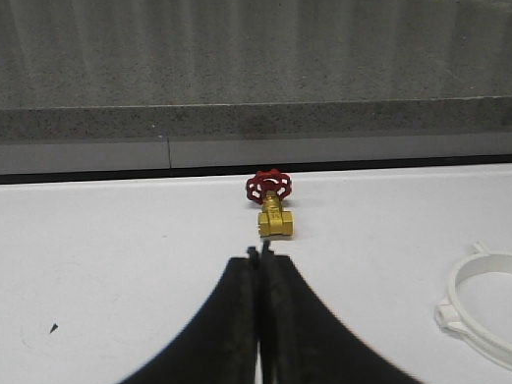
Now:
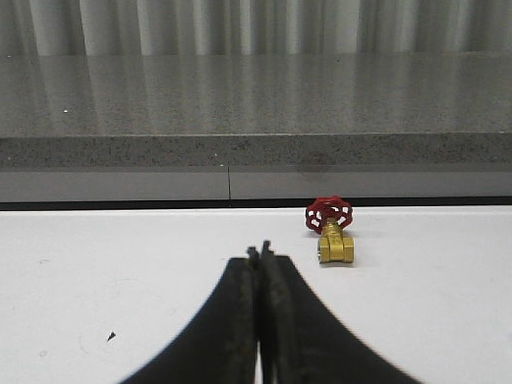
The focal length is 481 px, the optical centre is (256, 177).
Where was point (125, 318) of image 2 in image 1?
[67, 307]
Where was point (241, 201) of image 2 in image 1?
[182, 170]
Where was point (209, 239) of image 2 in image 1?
[150, 214]
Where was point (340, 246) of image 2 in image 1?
[279, 221]
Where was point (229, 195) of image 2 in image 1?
[168, 164]
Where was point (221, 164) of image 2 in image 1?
[159, 135]
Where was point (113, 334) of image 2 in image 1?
[55, 325]
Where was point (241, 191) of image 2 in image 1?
[180, 159]
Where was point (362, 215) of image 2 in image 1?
[300, 182]
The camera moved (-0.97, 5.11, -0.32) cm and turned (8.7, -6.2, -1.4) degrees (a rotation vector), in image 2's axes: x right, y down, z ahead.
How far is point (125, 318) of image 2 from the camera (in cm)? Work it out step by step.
Match in image 1: (67, 307)
Lens distortion: small
Corrected for the turn = (67, 307) rotated by (-8.7, 6.2, 1.4) degrees = (113, 379)
Parallax in y = 379 - 318 = 61 px
Pixels from centre = 379 - 177 = 202 px
Depth = (focal length * move down - pixels from centre * move ahead) / parallax = (481 * 5.11 - 202 * (-0.32)) / 61 = (2457.91 - (-64.64)) / 61 = 2522.55 / 61 = 41.4 cm
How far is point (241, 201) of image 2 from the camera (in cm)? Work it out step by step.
Match in image 1: (182, 170)
Lens distortion: small
Corrected for the turn = (182, 170) rotated by (-8.7, 6.2, 1.4) degrees = (234, 242)
Parallax in y = 242 - 201 = 41 px
Pixels from centre = 242 - 177 = 65 px
Depth = (focal length * move down - pixels from centre * move ahead) / parallax = (481 * 5.11 - 65 * (-0.32)) / 41 = (2457.91 - (-20.8)) / 41 = 2478.71 / 41 = 60.5 cm
